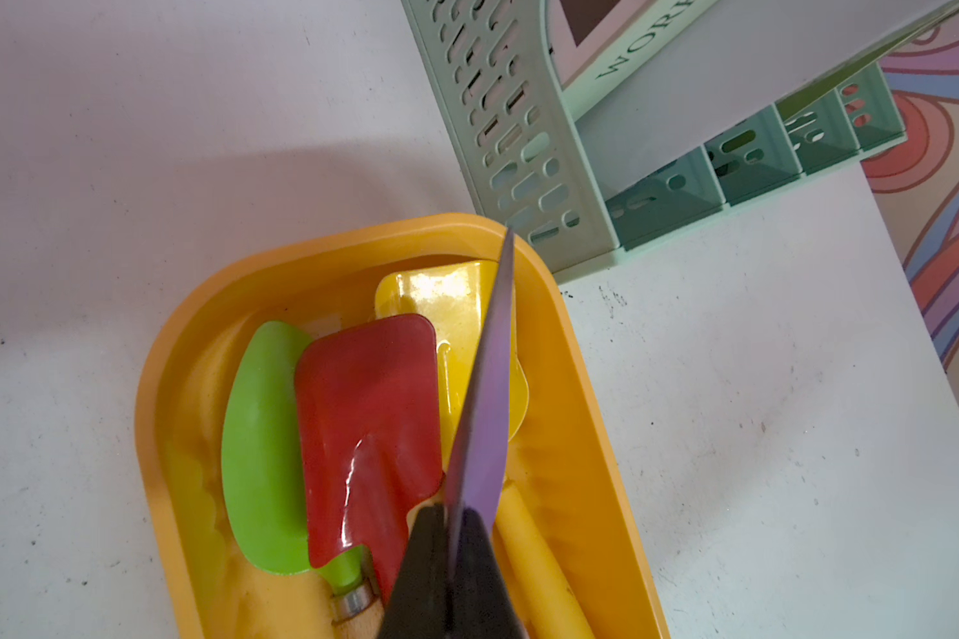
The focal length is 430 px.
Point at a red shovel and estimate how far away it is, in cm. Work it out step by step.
Location: (366, 371)
Edge pixels: (363, 325), (376, 576)
Apparent size = √((376 − 363)² + (576 − 325)²) = 251 px
True size ≈ 10.2 cm
Distance from the camera = focal length × true size ÷ apparent size = 430 × 10.2 ÷ 251 = 17.5 cm
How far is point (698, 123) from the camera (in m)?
0.18
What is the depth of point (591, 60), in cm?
17.1
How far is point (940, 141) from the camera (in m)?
0.47
